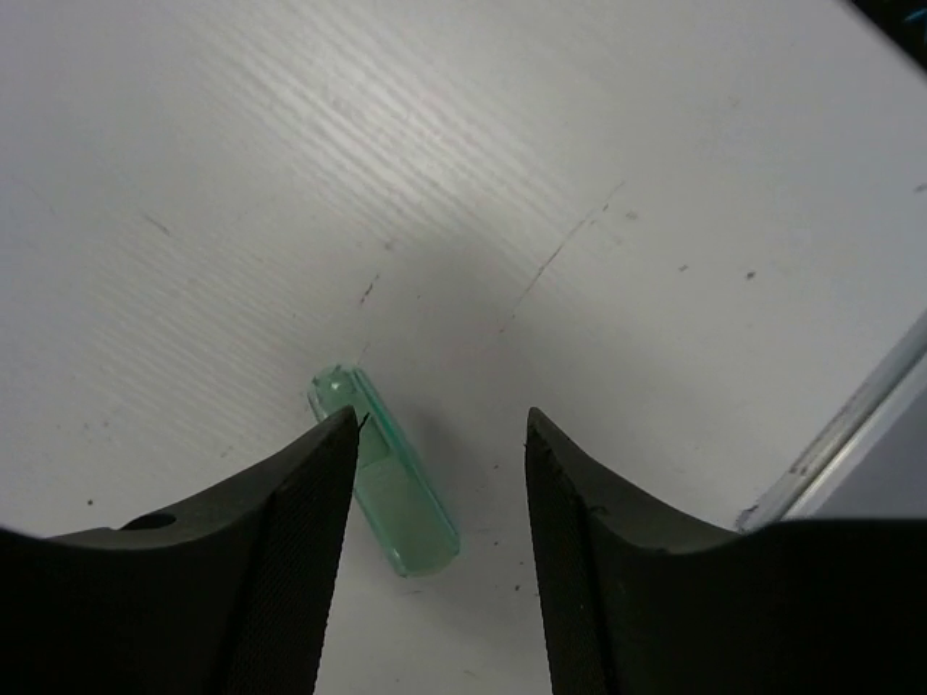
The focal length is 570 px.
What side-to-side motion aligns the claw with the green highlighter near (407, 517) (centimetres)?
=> Estimate: 1.5 cm to the left.
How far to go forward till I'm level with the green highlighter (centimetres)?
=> Approx. 0.5 cm.
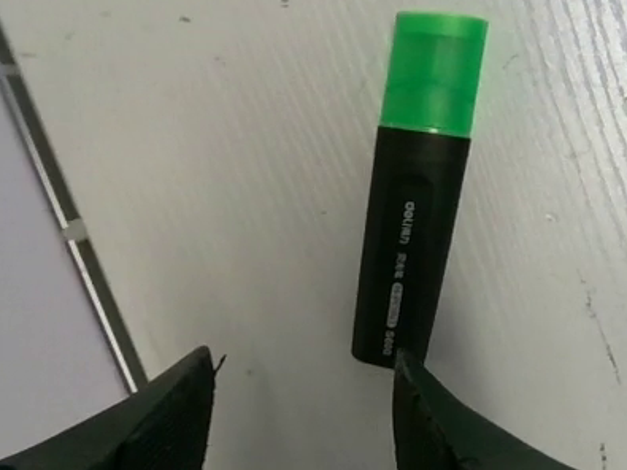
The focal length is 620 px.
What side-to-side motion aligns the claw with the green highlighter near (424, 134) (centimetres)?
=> Estimate: 3.3 cm to the right.
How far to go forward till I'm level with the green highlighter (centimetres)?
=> Approx. 6.4 cm.
